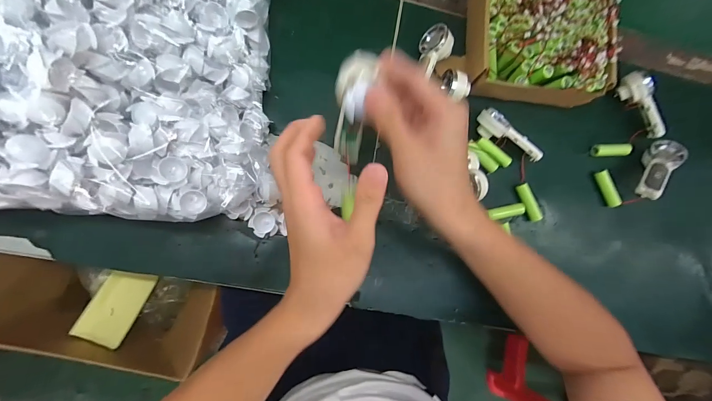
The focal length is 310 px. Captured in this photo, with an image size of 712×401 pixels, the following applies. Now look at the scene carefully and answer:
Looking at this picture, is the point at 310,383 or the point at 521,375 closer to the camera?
the point at 310,383

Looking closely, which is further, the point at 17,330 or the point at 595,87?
the point at 17,330

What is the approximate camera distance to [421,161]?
0.793 ft

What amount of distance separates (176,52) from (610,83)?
1.592 ft

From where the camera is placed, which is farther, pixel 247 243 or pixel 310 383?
pixel 310 383

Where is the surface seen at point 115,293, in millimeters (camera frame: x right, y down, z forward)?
(-558, 217, 724)

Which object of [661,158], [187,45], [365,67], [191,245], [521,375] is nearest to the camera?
[365,67]

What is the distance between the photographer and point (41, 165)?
0.838 feet

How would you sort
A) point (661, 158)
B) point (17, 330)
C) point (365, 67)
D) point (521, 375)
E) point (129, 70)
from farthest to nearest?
point (521, 375) > point (17, 330) > point (661, 158) > point (129, 70) > point (365, 67)

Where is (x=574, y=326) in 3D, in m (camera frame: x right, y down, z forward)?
(0.212, 0.122, 0.302)

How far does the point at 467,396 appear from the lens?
3.635ft

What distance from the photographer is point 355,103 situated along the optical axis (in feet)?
0.802

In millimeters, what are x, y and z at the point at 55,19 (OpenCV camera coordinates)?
(-241, -145, 250)

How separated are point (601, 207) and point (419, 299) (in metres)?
0.280

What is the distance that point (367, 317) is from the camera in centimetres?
55.1

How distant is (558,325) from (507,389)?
938 millimetres

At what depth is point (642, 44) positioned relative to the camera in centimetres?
46.4

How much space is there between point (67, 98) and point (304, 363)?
50.1 centimetres

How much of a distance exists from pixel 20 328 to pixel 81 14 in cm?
77.2

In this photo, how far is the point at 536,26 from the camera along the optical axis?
1.157ft

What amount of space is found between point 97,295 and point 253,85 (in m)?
0.701

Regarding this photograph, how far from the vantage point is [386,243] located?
1.244 ft

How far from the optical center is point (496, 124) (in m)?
0.378
